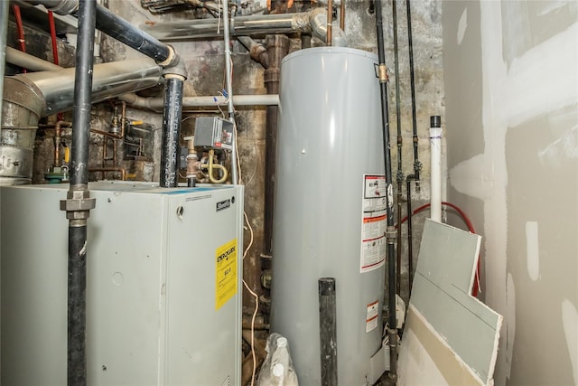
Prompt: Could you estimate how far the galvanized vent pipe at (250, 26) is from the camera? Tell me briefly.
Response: The galvanized vent pipe at (250, 26) sits about 1.88 m away.

